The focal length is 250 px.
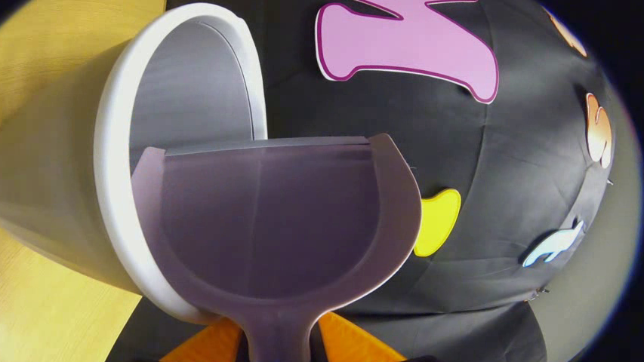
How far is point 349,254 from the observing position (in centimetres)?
14.9

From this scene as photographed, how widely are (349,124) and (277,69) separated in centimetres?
15.6

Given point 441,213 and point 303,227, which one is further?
point 441,213

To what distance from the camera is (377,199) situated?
6.63 inches

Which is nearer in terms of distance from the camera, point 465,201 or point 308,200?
point 308,200

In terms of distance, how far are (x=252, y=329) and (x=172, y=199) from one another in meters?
0.115

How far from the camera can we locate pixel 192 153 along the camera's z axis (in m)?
0.165

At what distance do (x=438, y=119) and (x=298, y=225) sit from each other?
1.031 feet

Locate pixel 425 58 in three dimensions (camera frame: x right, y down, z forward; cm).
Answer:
(16.6, -21.4, 30.1)

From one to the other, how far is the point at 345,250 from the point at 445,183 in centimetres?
32.1

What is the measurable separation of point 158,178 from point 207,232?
0.063 m

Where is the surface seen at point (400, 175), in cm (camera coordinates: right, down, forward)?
(5.7, -0.5, 16.8)

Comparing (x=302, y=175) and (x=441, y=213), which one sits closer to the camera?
(x=302, y=175)

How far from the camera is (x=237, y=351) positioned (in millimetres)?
73

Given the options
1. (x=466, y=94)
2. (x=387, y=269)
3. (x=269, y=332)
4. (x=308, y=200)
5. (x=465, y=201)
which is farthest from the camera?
(x=465, y=201)

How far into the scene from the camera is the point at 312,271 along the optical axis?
0.141m

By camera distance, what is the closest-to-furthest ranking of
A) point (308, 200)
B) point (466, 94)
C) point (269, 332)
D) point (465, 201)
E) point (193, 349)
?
point (193, 349) < point (269, 332) < point (308, 200) < point (466, 94) < point (465, 201)

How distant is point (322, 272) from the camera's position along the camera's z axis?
142 millimetres

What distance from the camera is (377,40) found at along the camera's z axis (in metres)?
0.301

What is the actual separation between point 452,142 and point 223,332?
0.407 metres

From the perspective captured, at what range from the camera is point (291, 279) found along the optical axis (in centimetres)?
13.7

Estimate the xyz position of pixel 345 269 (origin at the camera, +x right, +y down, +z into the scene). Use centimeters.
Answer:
(1.7, 6.3, 14.4)

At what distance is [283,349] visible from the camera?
8.1 centimetres
